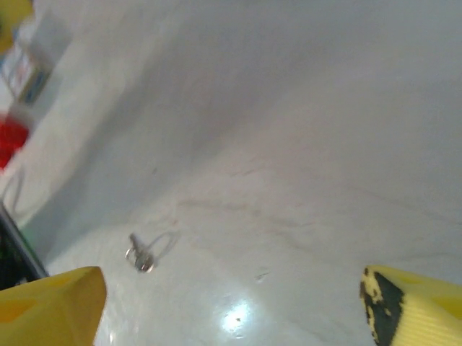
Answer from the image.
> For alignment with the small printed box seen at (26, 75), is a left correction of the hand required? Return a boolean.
True
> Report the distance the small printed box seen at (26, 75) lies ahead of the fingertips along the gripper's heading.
Around 32.4 centimetres.
